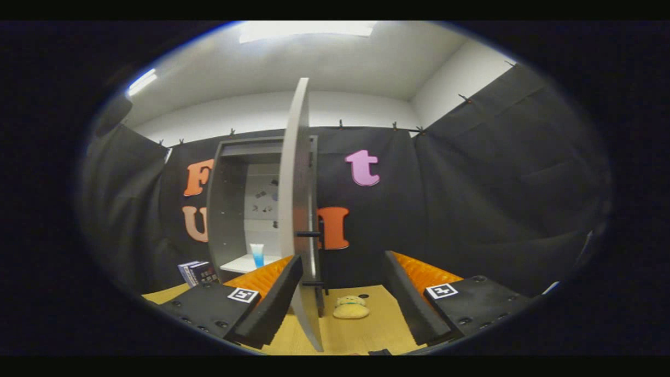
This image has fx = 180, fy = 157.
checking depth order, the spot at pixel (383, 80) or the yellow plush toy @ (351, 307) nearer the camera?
The yellow plush toy @ (351, 307).

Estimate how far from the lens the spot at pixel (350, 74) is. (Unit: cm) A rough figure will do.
About 197 cm.

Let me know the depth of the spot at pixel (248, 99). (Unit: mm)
About 2076 mm.

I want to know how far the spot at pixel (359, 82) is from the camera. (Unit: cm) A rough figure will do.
About 215 cm.

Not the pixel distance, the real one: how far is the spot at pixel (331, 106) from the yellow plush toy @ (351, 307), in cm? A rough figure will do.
About 252 cm.

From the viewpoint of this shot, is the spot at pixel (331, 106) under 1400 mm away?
No.

